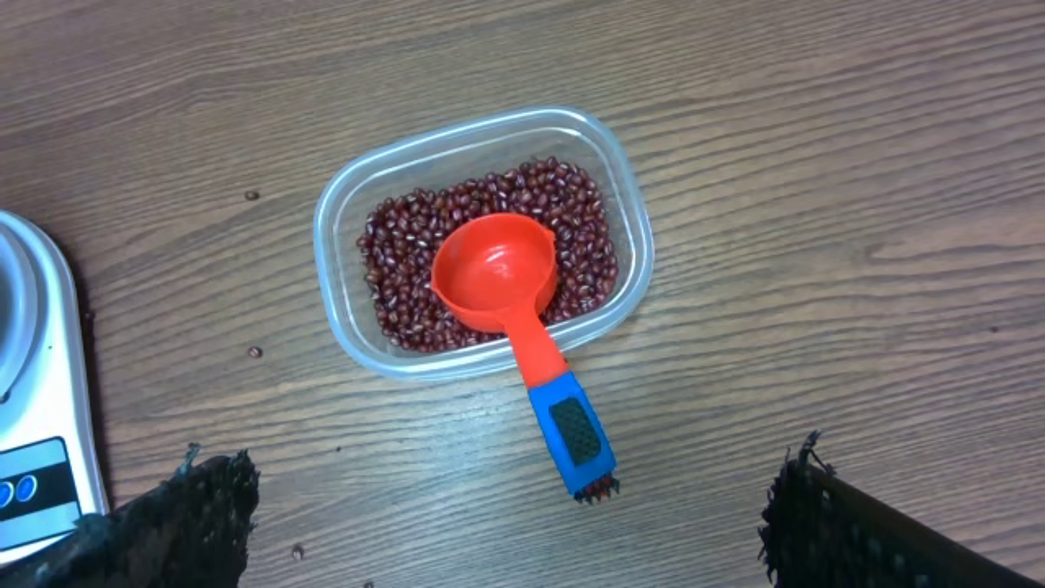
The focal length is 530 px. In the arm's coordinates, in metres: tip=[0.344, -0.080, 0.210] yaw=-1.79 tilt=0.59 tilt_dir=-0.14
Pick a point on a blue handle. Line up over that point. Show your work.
Blue handle: pixel (572, 432)
Going straight down, the gripper lands at: (534, 425)
Gap right in the picture ≈ 0.015 m
Gap up in the picture ≈ -0.003 m
Picture right, in the arm's axes = (cos(yaw), sin(yaw)) = (cos(-1.79), sin(-1.79)) = (-0.217, -0.976)
Picture up, in the arm's axes = (-sin(yaw), cos(yaw)) = (0.976, -0.217)
Move = gap right × picture right + gap up × picture up = 0.015 × (-0.217, -0.976) + (-0.003) × (0.976, -0.217) = (-0.006, -0.014) m
New position = tip + move = (0.344, -0.080) + (-0.006, -0.014) = (0.338, -0.094) m
Length of the move = √((-0.006)² + (-0.014)²) = 0.015 m
Lined up already (within 0.02 m)? 0.015 < 0.02, so yes
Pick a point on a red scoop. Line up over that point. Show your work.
Red scoop: pixel (498, 276)
Going straight down, the gripper lands at: (534, 425)
Gap right in the picture ≈ -0.021 m
Gap up in the picture ≈ 0.073 m
Picture right, in the arm's axes = (cos(yaw), sin(yaw)) = (cos(-1.79), sin(-1.79)) = (-0.217, -0.976)
Picture up, in the arm's axes = (-sin(yaw), cos(yaw)) = (0.976, -0.217)
Move = gap right × picture right + gap up × picture up = -0.021 × (-0.217, -0.976) + 0.073 × (0.976, -0.217) = (0.076, 0.005) m
New position = tip + move = (0.344, -0.080) + (0.076, 0.005) = (0.420, -0.075) m
Length of the move = √(0.076² + 0.005²) = 0.076 m
Lined up already (within 0.02 m)? 0.076 ≥ 0.02, so no
